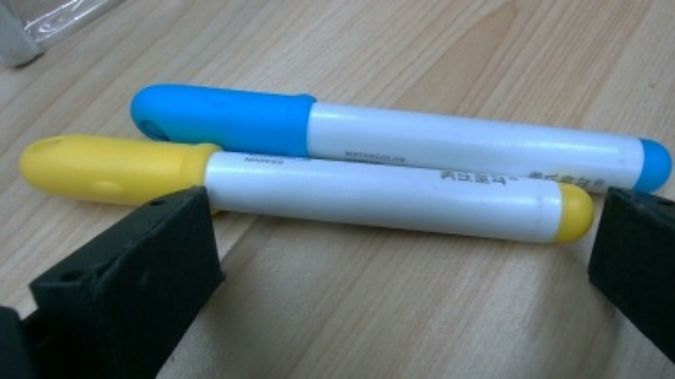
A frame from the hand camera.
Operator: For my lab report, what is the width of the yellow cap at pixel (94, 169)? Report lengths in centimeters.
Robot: roughly 1.5 centimeters
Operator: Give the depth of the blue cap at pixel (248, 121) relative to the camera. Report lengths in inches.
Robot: Estimated at 3.7 inches.
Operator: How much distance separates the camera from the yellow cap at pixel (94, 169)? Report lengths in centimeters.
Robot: I'd say 8.8 centimeters.
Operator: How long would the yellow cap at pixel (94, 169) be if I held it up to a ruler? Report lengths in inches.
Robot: I'd put the yellow cap at pixel (94, 169) at 1.7 inches.
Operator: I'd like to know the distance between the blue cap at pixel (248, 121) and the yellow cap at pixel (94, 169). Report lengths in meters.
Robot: They're about 0.036 meters apart.
